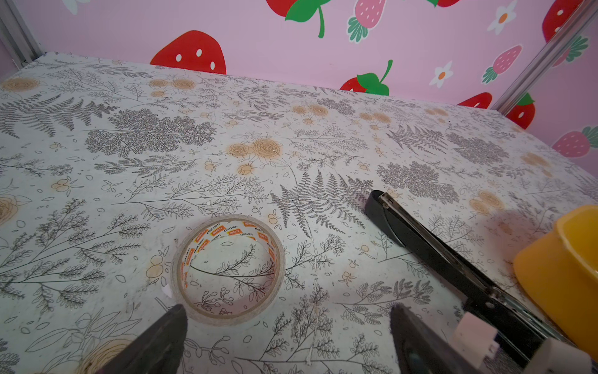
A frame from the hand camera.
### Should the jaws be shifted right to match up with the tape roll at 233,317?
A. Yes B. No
B.

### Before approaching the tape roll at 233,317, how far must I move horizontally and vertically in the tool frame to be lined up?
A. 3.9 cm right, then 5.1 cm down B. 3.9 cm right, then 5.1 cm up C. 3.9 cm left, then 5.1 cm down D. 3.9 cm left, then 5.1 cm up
C.

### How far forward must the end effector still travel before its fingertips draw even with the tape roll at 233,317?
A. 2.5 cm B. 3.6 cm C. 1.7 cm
B.

